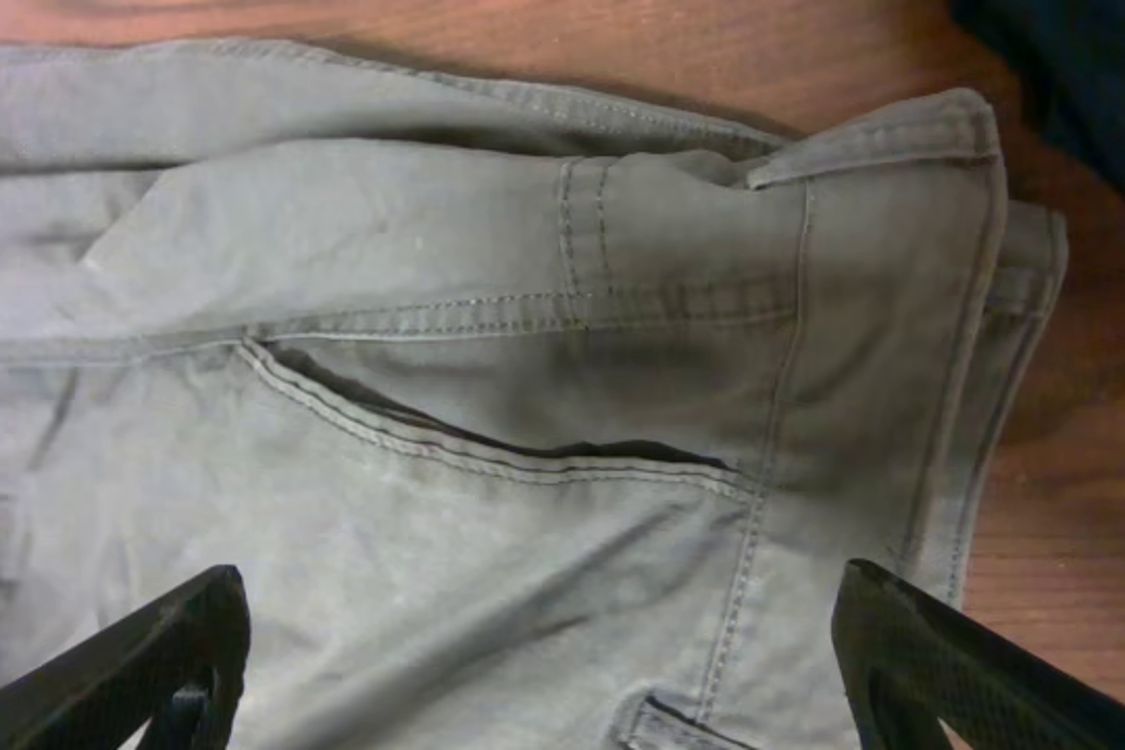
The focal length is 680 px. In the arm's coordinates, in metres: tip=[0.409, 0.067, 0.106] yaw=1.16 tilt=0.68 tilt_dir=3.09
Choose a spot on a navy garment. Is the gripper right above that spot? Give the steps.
Navy garment: at (1109, 55)
Spot straight below the gripper: (640, 559)
Error right in the picture ≈ 0.119 m
Error up in the picture ≈ 0.120 m
Picture right, in the arm's axes = (cos(yaw), sin(yaw)) = (cos(1.16), sin(1.16)) = (0.399, 0.917)
Picture up, in the arm's axes = (-sin(yaw), cos(yaw)) = (-0.917, 0.399)
Move = error right × picture right + error up × picture up = 0.119 × (0.399, 0.917) + 0.120 × (-0.917, 0.399) = (-0.063, 0.157) m
Goal = tip + move = (0.409, 0.067) + (-0.063, 0.157) = (0.346, 0.224) m
Length of the move = √((-0.063)² + 0.157²) = 0.169 m
Lined up (within 0.02 m)? 0.169 ≥ 0.02, so no
